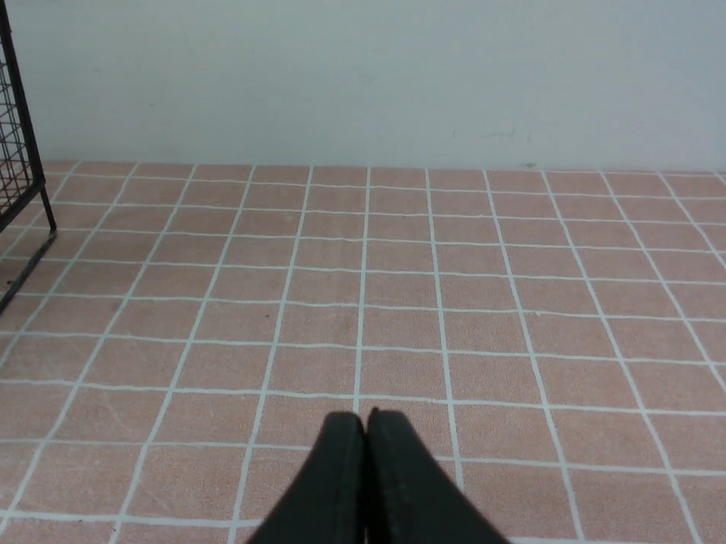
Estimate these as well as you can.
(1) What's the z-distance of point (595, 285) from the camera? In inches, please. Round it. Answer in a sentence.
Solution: From the lens, point (595, 285) is about 20in away.
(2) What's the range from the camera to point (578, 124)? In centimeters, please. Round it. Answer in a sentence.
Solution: The estimated depth of point (578, 124) from the camera is 64cm.
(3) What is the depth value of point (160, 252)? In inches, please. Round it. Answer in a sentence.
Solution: The distance from the camera to point (160, 252) is 21in.
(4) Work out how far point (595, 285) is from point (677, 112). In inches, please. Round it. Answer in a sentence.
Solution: Point (595, 285) and point (677, 112) are 9in apart.
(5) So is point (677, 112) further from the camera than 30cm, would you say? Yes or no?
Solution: Yes
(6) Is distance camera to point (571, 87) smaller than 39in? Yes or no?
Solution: Yes
